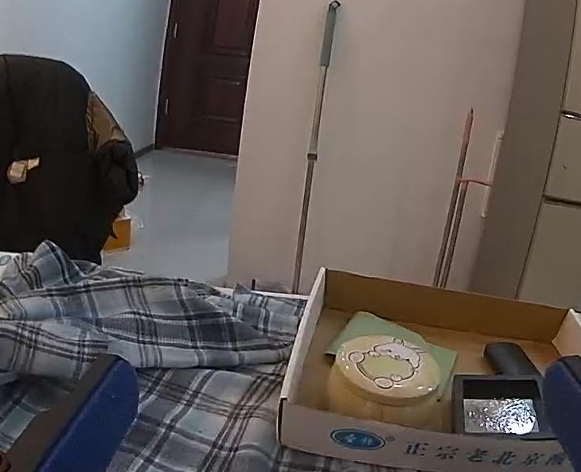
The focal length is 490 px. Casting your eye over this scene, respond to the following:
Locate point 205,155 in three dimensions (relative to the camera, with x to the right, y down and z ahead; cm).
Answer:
(-78.9, -73.3, 443.6)

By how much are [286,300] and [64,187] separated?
110.4 cm

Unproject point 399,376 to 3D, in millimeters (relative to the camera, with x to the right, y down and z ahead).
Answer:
(66, 87, 286)

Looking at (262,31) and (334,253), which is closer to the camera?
(262,31)

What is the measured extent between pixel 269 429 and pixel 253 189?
5.050 ft

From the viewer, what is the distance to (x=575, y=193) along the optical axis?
1.230 m

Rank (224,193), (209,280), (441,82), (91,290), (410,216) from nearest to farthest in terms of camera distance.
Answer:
(91,290) → (441,82) → (410,216) → (209,280) → (224,193)

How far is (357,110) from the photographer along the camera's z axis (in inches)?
66.14

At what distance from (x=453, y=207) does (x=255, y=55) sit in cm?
86.7

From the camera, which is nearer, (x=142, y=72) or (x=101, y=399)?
(x=101, y=399)

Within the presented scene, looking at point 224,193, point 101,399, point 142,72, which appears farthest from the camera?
point 142,72

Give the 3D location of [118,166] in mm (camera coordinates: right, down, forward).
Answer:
(-520, -202, 1397)

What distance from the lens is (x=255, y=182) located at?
1791mm

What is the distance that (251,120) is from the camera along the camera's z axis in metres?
1.723

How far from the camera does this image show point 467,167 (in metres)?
1.699

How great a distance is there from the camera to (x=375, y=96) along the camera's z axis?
1660 millimetres

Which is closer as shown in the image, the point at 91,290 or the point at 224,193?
the point at 91,290

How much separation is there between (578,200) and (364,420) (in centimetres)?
126.7

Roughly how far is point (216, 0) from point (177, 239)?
2.572m

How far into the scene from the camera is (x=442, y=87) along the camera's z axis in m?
1.625

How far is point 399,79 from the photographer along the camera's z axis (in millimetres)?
1632

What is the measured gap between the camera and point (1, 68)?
120.5 centimetres

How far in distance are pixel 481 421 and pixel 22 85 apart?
56.20 inches
